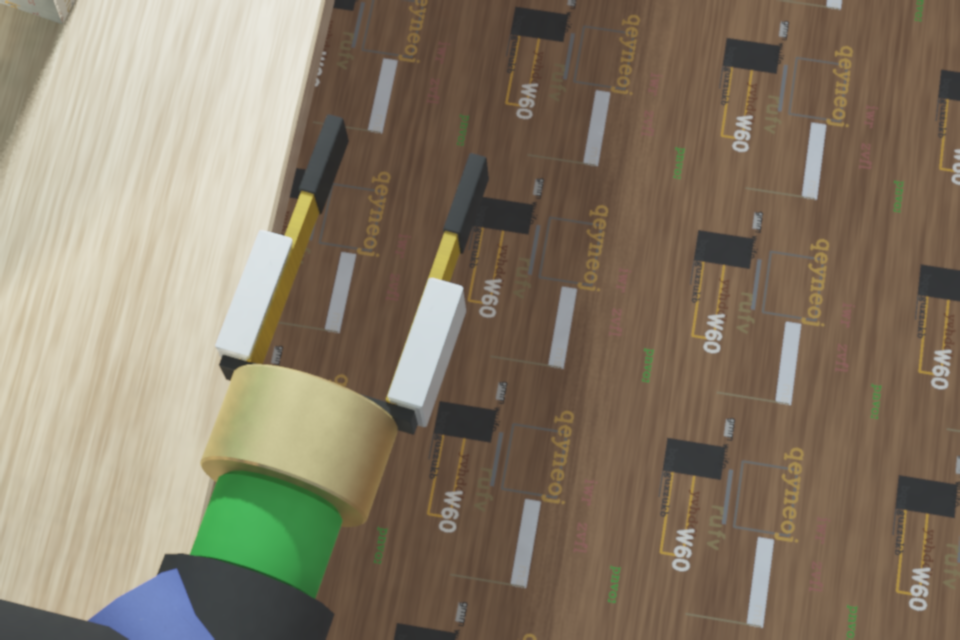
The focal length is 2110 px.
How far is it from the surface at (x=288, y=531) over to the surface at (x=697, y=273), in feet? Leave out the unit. 4.0
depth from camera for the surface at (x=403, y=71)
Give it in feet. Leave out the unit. 7.0
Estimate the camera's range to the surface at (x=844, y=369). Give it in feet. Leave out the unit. 6.6
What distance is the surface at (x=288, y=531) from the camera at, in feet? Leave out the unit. 2.9
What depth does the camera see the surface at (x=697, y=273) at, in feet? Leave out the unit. 6.8
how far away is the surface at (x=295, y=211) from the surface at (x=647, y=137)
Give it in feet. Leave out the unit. 3.9
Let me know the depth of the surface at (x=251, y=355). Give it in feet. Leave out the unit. 3.1
